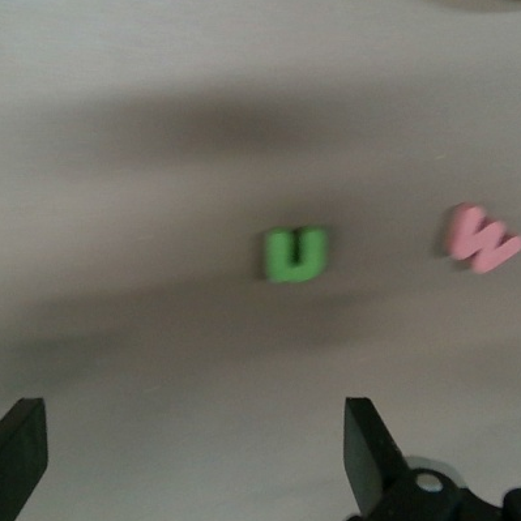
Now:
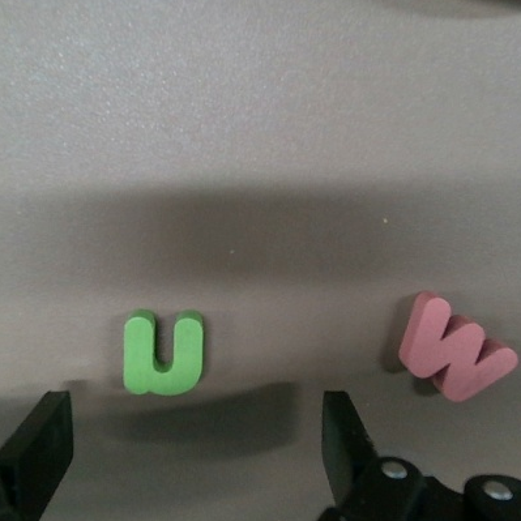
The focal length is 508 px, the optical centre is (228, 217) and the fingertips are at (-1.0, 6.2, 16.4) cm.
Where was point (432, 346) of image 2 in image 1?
[468, 239]
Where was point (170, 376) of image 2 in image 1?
[300, 270]
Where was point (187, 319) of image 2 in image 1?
[314, 231]
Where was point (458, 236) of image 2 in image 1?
[488, 164]
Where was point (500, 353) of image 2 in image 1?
[514, 238]
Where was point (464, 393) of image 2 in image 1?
[488, 267]
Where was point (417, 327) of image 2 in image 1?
[459, 227]
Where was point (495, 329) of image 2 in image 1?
[511, 224]
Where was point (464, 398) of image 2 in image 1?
[487, 270]
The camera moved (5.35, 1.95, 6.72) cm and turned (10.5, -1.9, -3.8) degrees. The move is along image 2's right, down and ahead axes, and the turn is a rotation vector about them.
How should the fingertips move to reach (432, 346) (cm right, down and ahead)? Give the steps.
Match in image 1: (468, 239)
Lens distortion: small
With the camera's turn undone = (468, 239) rotated by (-10.5, 1.9, 3.8) degrees = (491, 353)
Disparity in x = 491 - 432 = 59 px
Pixels from centre = 491 - 228 = 263 px
Depth = (focal length * move right - pixels from centre * move ahead) / disparity = (508 * 5.35 - 263 * 6.72) / 59 = (2717.8 - 1767.36) / 59 = 950.44 / 59 = 16.1 cm
Right of the camera = (x - centre x) * depth / focal length = (432 - 228) * 16.1 / 508 = 6.5 cm
Down from the camera = (y - centre y) * depth / focal length = (346 - 217) * 16.1 / 508 = 4.1 cm
From the fingertips = (right, down, depth) - fingertips = (6.5, 4.1, 16.1) - (-1.0, 6.2, 16.4) = (7.5, -2.1, -0.3) cm
Is that point where the fingertips would close? no
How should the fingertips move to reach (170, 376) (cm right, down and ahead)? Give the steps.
Match in image 1: (300, 270)
Lens distortion: small
With the camera's turn undone = (300, 270) rotated by (-10.5, 1.9, 3.8) degrees = (313, 373)
Disparity in x = 313 - 170 = 143 px
Pixels from centre = 313 - 228 = 85 px
Depth = (focal length * move right - pixels from centre * move ahead) / disparity = (508 * 5.35 - 85 * 6.72) / 143 = (2717.8 - 571.2) / 143 = 2146.6 / 143 = 15.0 cm
Right of the camera = (x - centre x) * depth / focal length = (170 - 228) * 15.0 / 508 = -1.7 cm
Down from the camera = (y - centre y) * depth / focal length = (376 - 217) * 15.0 / 508 = 4.7 cm
From the fingertips = (right, down, depth) - fingertips = (-1.7, 4.7, 15.0) - (-1.0, 6.2, 16.4) = (-0.7, -1.5, -1.4) cm
Is that point where the fingertips would close? maybe
